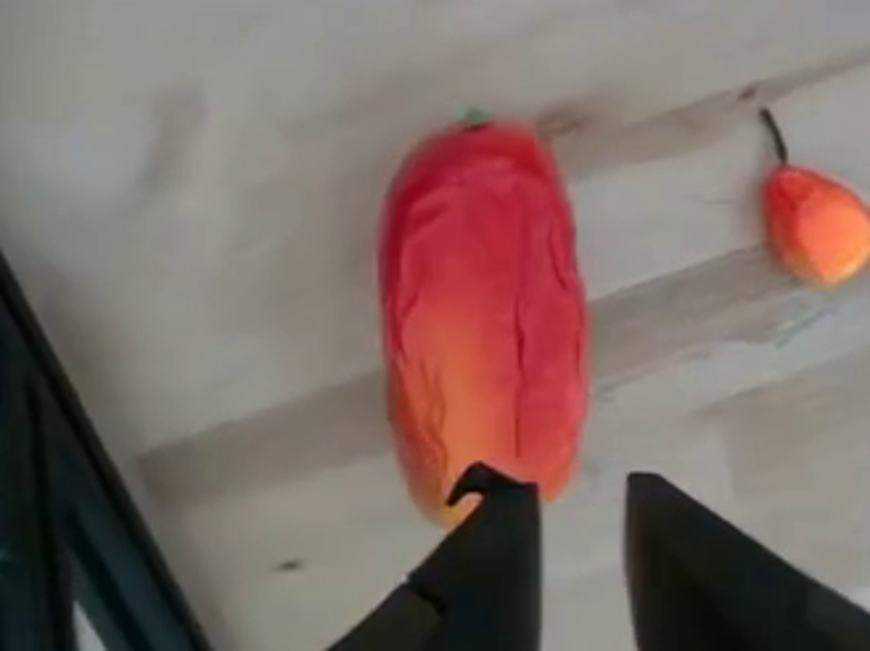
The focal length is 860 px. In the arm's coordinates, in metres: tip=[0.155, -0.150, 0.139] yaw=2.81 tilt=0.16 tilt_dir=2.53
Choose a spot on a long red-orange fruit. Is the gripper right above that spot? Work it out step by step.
Long red-orange fruit: pixel (479, 310)
Where the gripper would land: (476, 266)
Gap right in the picture ≈ 0.001 m
Gap up in the picture ≈ -0.011 m
Picture right, in the arm's axes = (cos(yaw), sin(yaw)) = (cos(2.81), sin(2.81)) = (-0.946, 0.326)
Picture up, in the arm's axes = (-sin(yaw), cos(yaw)) = (-0.326, -0.946)
Move = gap right * picture right + gap up * picture up = 0.001 * (-0.946, 0.326) + (-0.011) * (-0.326, -0.946) = (0.003, 0.011) m
New position = tip + move = (0.155, -0.150) + (0.003, 0.011) = (0.158, -0.139) m
Distance to move = sqrt(0.003^2 + 0.011^2) = 0.011 m
Lined up (within 0.02 m)? 0.011 < 0.02, so yes
